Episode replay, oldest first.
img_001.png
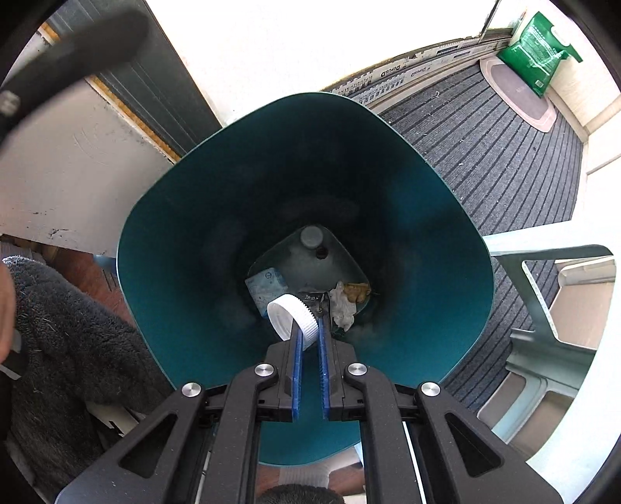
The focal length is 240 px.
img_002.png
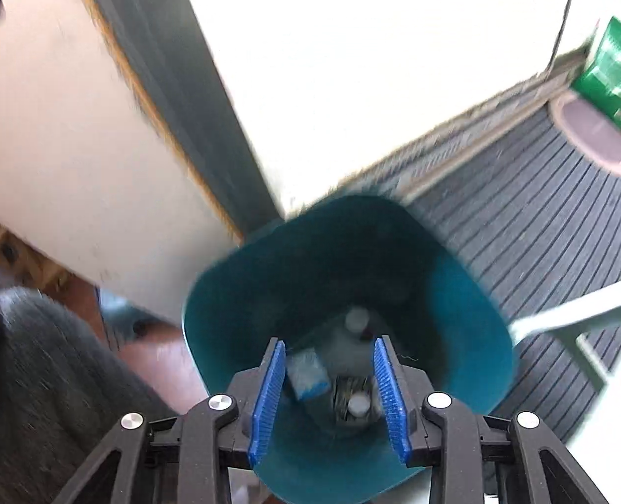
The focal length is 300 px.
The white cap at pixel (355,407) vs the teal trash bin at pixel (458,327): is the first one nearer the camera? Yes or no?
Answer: No.
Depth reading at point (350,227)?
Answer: 29.9 cm.
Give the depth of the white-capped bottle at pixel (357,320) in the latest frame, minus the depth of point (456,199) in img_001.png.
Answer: 35.4 cm.
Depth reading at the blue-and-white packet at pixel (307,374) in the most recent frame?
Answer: 43.9 cm.
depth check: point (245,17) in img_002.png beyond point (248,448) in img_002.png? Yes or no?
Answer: Yes.
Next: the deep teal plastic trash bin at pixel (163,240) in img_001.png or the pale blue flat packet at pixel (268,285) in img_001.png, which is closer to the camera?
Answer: The deep teal plastic trash bin.
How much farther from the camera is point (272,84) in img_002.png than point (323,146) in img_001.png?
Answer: 5.6 cm.
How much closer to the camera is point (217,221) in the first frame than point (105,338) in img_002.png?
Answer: 48.2 cm.
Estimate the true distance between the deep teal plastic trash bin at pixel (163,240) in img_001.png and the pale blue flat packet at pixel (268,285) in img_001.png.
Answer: 22.2 cm.
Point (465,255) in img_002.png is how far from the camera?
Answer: 51.6 cm.
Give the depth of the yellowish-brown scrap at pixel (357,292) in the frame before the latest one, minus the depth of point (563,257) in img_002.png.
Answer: -8.3 cm.
